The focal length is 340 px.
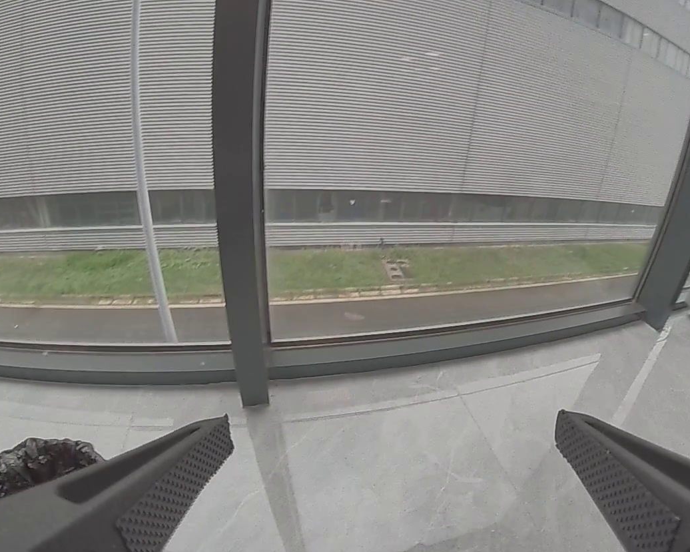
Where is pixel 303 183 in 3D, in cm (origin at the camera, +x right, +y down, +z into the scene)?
(-8.9, -19.2, 70.7)

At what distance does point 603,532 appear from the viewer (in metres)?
0.484

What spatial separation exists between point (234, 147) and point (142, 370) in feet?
2.007

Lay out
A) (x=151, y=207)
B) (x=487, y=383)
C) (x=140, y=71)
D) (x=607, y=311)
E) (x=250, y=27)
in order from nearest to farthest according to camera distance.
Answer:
(x=250, y=27), (x=140, y=71), (x=151, y=207), (x=487, y=383), (x=607, y=311)

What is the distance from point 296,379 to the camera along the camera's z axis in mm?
870

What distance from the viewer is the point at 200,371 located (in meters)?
0.815

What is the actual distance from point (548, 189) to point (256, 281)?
76.6cm

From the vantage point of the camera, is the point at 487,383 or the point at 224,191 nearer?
the point at 224,191

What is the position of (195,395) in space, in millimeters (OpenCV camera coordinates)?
(-366, 293, 802)

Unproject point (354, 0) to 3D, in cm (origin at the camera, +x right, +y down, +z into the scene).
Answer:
(0.5, -51.4, 53.3)

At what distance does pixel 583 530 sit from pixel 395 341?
25.10 inches

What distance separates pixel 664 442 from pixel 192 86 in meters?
1.378

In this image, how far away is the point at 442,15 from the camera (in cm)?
56.3

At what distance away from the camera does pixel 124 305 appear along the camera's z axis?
0.786 meters

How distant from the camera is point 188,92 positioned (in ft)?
1.903

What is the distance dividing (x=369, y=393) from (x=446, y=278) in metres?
0.359

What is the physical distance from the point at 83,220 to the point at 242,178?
429 millimetres

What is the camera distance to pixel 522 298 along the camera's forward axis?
99.2 cm

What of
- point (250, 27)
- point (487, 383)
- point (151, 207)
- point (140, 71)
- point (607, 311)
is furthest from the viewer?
point (607, 311)

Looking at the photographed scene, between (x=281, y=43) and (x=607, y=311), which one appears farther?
(x=607, y=311)

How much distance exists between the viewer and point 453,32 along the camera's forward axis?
58.5 cm

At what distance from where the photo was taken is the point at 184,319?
0.831 m

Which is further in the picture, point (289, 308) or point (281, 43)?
point (289, 308)
